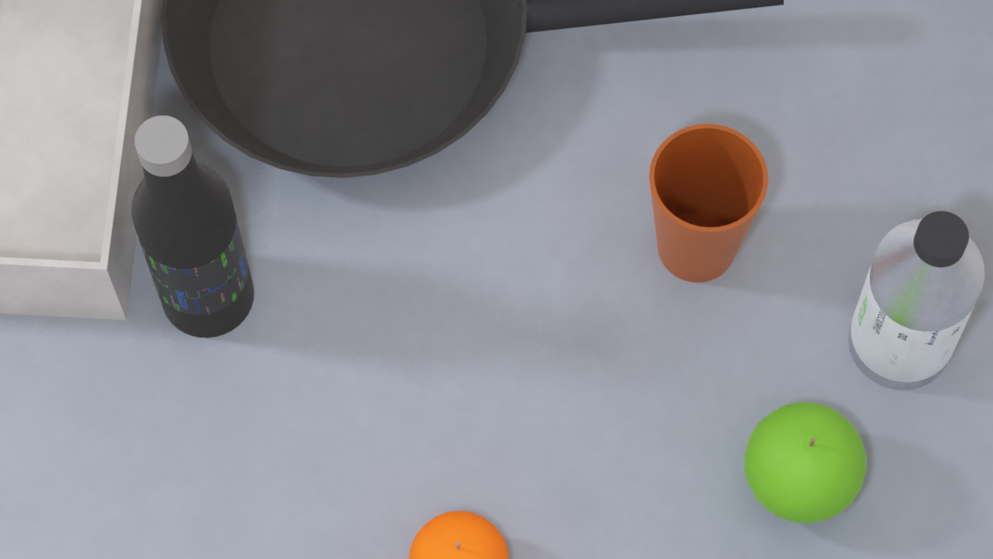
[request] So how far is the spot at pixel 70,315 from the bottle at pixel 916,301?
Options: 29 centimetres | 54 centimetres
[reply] 54 centimetres
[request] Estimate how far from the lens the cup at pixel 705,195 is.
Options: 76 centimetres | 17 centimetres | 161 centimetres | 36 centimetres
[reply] 161 centimetres
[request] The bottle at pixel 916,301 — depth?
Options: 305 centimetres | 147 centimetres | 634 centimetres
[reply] 147 centimetres
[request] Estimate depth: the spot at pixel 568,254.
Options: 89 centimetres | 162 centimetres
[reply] 162 centimetres
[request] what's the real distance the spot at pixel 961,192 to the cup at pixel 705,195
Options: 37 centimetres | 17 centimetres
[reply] 17 centimetres
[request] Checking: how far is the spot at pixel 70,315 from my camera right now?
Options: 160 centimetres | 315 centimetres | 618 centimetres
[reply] 160 centimetres
